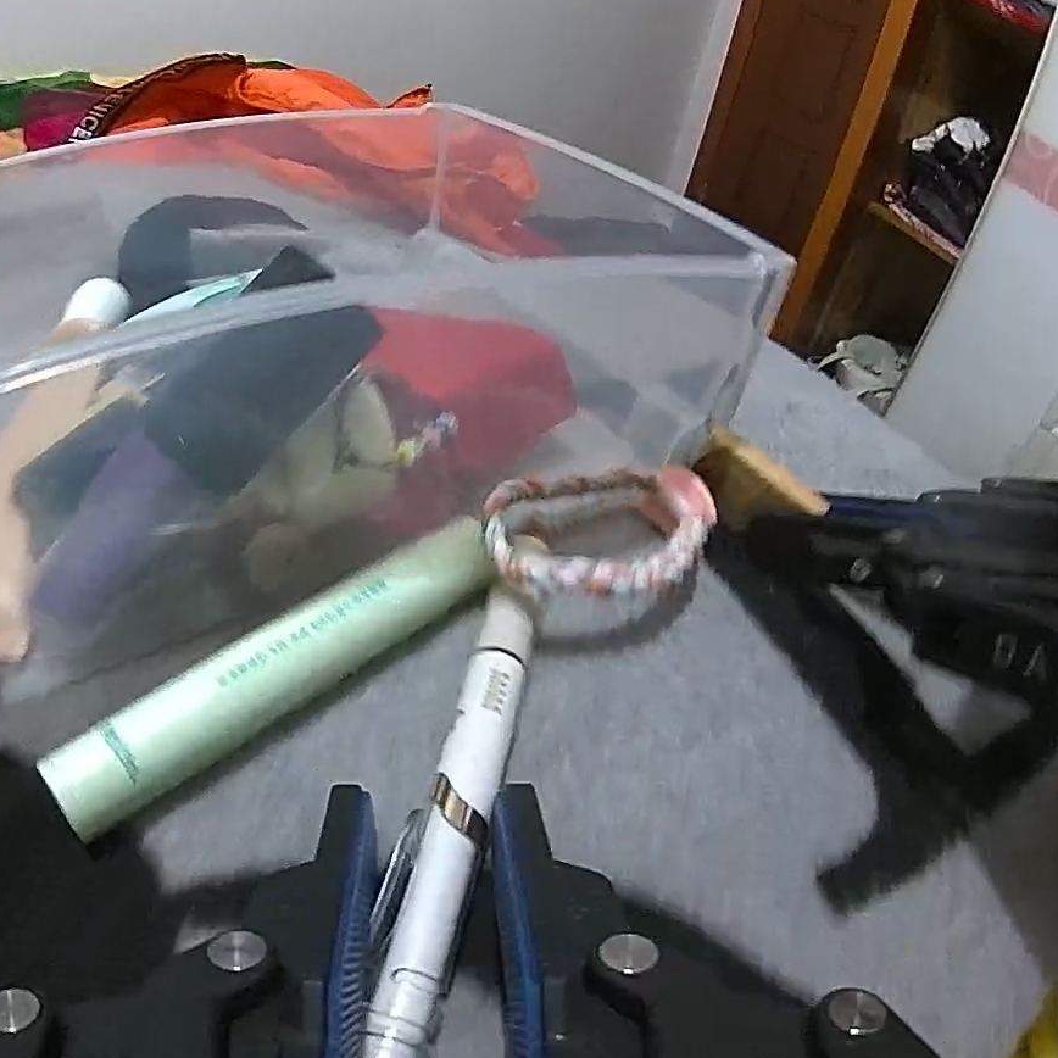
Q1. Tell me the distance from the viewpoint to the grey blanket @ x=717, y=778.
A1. 14 cm

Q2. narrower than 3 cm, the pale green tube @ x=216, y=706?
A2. yes

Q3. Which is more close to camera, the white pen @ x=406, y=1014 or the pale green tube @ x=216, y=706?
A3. the white pen

